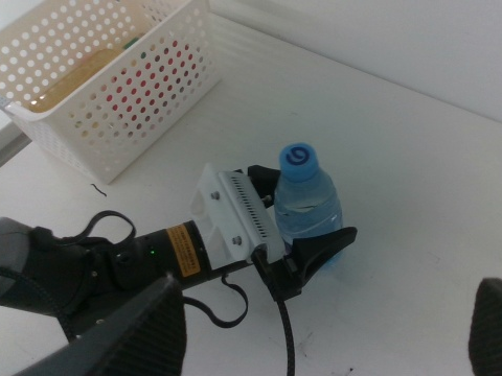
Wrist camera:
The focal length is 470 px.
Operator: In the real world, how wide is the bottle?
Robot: Roughly 0.053 m
